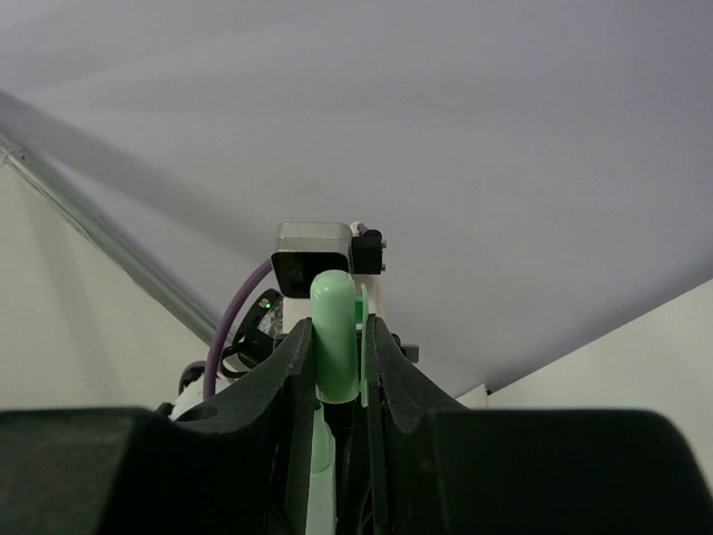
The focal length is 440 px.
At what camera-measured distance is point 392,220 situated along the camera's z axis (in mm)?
621

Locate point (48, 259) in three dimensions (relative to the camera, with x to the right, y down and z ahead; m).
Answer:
(-0.548, -0.021, 0.770)

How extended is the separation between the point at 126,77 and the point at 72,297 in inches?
16.72

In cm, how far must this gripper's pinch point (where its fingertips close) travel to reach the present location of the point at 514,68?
46.7

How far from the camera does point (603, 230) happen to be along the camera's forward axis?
561 mm

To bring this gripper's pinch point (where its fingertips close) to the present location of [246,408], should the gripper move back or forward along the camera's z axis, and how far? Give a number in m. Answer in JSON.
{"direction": "back", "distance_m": 0.073}

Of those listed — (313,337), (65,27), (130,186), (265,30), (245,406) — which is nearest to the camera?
(245,406)

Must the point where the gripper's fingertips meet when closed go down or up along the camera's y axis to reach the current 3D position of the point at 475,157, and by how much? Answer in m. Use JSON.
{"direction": "up", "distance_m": 0.162}

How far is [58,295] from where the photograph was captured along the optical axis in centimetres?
80.5

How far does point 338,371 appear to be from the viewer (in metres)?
0.098

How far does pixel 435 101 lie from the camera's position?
0.535 m

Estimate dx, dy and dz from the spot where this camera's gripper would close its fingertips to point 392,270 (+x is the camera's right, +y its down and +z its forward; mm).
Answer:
(56, -20, 510)

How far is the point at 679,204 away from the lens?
1.726 feet

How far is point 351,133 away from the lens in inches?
22.55

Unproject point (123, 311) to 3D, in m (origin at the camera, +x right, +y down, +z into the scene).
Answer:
(-0.422, 0.073, 0.784)

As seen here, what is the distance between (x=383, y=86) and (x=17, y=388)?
102.1cm

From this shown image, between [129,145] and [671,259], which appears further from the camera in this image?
[129,145]

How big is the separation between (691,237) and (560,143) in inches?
8.06

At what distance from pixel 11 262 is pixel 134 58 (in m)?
0.480

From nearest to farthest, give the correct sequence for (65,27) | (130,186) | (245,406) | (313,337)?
1. (245,406)
2. (313,337)
3. (65,27)
4. (130,186)

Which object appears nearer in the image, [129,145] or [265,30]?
[265,30]

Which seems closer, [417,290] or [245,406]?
[245,406]

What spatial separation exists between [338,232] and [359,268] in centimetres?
2.3

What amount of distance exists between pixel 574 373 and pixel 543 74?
382 mm

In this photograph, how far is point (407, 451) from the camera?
32 mm

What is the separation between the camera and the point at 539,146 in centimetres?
53.2

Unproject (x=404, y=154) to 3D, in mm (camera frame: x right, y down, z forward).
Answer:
(60, -151, 573)
